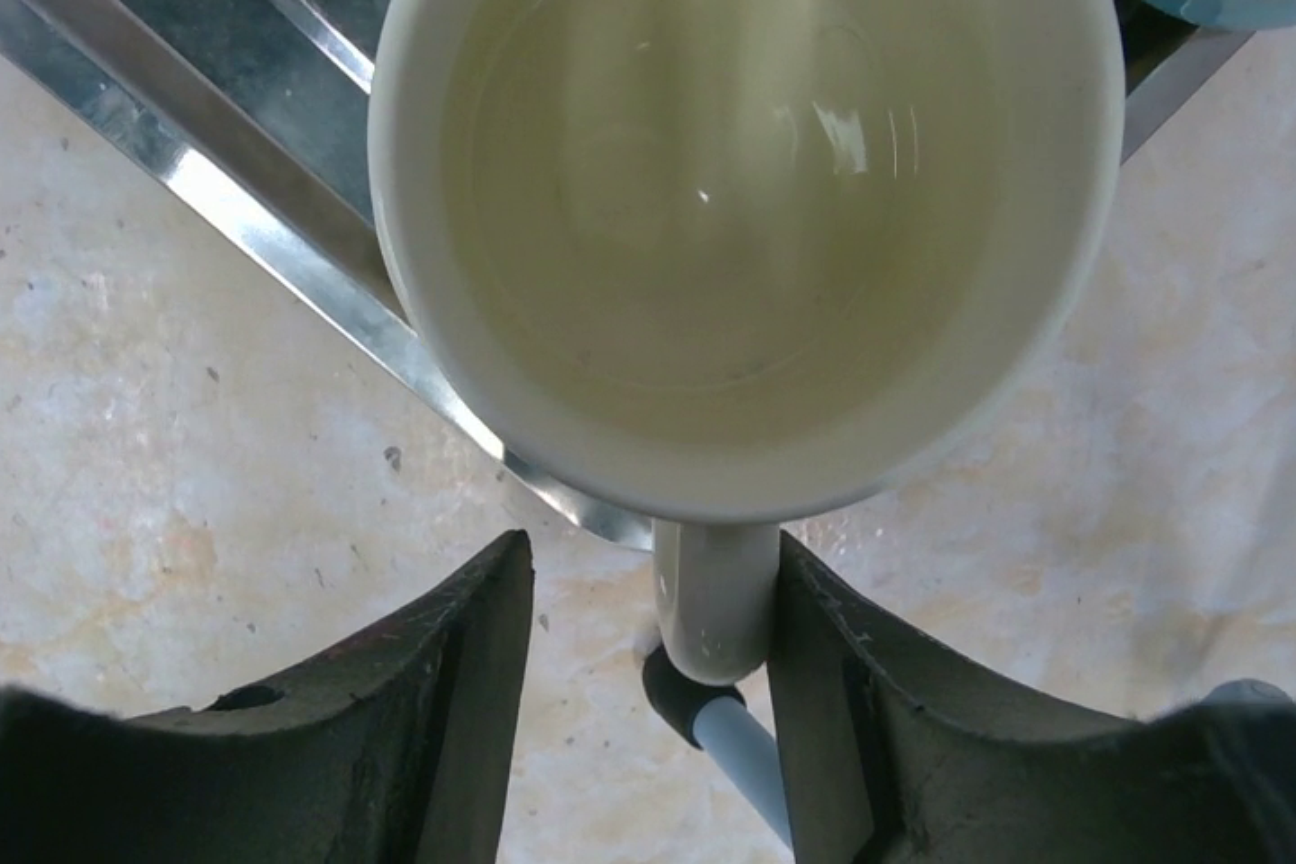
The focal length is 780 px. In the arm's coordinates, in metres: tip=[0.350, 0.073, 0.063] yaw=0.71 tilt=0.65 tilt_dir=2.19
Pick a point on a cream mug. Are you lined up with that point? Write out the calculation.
Cream mug: at (742, 207)
Where the gripper would land, going straight down: (645, 544)
Offset right in the image ~ 0.014 m
Offset up in the image ~ 0.061 m
Image right, in the arm's axes = (cos(yaw), sin(yaw)) = (cos(0.71), sin(0.71)) = (0.758, 0.652)
Image up, in the arm's axes = (-sin(yaw), cos(yaw)) = (-0.652, 0.758)
Move = offset right * image right + offset up * image up = 0.014 * (0.758, 0.652) + 0.061 * (-0.652, 0.758) = (-0.029, 0.055) m
New position = tip + move = (0.350, 0.073) + (-0.029, 0.055) = (0.321, 0.128) m
Length of the move = sqrt((-0.029)**2 + 0.055**2) = 0.062 m
Lined up (within 0.02 m)? 0.062 >= 0.02, so no
